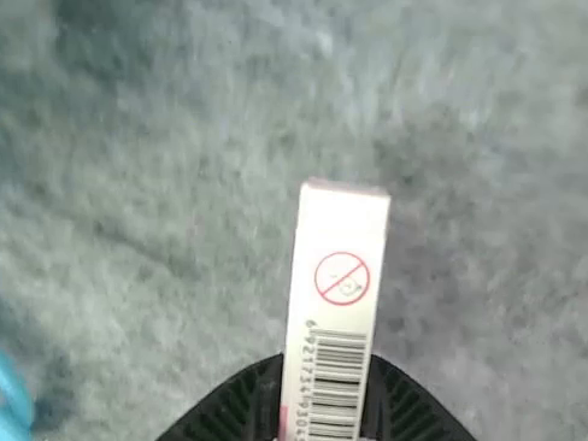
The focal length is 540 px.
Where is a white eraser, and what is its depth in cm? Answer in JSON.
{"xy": [339, 299], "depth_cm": 10.8}
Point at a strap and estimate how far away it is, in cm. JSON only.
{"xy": [9, 434], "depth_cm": 14.6}
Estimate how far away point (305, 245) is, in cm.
10.3
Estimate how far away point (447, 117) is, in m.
0.121
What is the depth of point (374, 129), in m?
0.122
